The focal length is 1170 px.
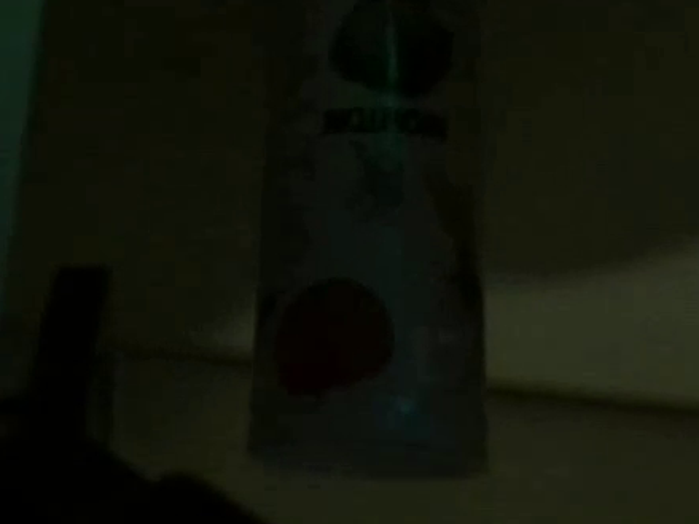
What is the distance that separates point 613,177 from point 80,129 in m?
0.14

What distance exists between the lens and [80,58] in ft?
0.82

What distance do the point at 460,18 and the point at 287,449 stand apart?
0.270 feet

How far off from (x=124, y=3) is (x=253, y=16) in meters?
0.03

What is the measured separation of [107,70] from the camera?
0.835 ft

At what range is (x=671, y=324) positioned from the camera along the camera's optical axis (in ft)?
1.50

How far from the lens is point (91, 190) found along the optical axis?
1.076ft

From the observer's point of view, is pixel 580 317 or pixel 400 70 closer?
pixel 400 70

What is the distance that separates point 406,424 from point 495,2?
0.09 m

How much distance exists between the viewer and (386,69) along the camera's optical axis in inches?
7.84

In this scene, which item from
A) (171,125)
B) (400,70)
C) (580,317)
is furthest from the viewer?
(580,317)

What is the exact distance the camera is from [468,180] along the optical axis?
0.20m

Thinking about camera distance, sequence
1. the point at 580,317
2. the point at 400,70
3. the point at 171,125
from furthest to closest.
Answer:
1. the point at 580,317
2. the point at 171,125
3. the point at 400,70

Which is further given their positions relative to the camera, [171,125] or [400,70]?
[171,125]

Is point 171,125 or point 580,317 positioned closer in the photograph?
point 171,125

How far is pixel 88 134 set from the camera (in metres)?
0.29

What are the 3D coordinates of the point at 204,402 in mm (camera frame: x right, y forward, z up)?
(-70, 560, -66)

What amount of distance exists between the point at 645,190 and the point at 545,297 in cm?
10.5

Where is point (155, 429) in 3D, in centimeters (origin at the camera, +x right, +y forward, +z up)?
(-9.2, 55.4, -7.9)

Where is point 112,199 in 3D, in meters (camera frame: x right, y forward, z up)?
(-0.070, 0.337, 0.018)

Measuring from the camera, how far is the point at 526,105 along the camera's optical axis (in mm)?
275

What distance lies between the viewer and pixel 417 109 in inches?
7.83

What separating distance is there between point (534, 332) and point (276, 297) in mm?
287
